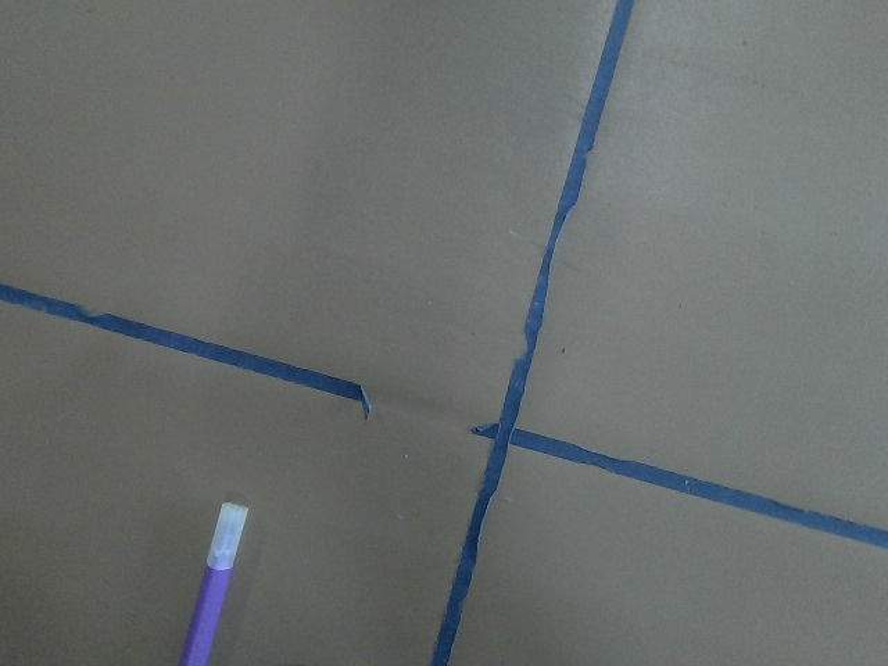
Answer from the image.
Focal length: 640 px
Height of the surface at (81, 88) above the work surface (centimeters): 0.0
